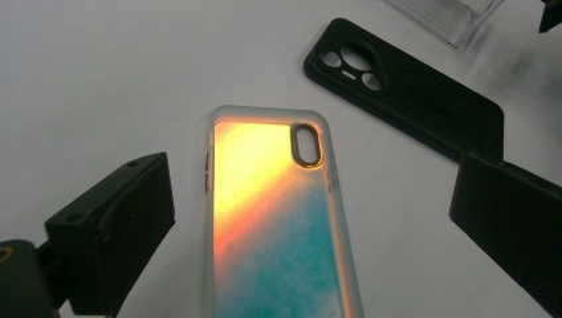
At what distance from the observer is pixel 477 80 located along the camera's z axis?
26.3cm

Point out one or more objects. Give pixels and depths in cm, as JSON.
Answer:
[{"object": "iridescent case", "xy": [272, 219], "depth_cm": 15.6}]

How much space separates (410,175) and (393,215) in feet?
0.11

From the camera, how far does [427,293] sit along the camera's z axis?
157 millimetres

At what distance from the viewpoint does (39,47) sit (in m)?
0.17

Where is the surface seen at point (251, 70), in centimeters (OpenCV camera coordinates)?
(-2.0, -6.1, 20.1)

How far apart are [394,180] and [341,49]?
0.11 m

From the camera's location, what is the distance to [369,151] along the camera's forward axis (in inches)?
7.60

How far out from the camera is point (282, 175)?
0.556ft

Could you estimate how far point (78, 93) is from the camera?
163 millimetres

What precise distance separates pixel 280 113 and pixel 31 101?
0.14m

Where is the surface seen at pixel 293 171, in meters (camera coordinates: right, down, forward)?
(0.008, 0.008, 0.172)

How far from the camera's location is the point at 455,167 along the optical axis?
0.20 metres

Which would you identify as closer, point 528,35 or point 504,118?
point 504,118

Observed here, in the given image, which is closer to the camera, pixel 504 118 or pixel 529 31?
pixel 504 118

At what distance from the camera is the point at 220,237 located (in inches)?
5.72

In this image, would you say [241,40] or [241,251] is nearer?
[241,251]

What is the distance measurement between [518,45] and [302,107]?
0.28 meters
